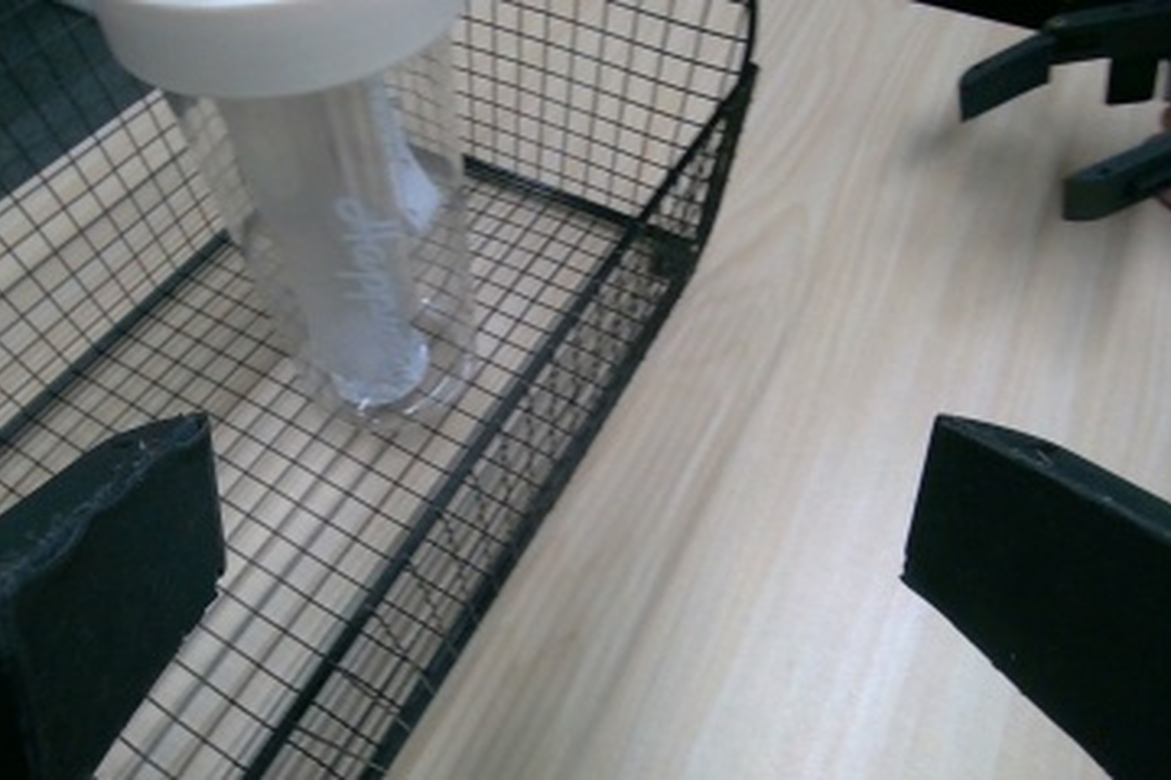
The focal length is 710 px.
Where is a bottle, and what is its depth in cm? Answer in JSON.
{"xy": [307, 82], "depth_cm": 14.7}
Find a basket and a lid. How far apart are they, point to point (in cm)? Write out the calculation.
Basket: at (37, 316), depth ≈ 33.0 cm
Lid: at (200, 47), depth ≈ 13.9 cm
Offset across the image ≈ 16.3 cm
Depth offset = 33.0 - 13.9 = 19.1 cm
Distance = √(offset across the image² + depth offset²) = √(16.3² + 19.1²) = 25.1 cm
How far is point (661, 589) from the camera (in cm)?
25.3
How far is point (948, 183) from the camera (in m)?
0.355
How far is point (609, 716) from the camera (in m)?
0.231
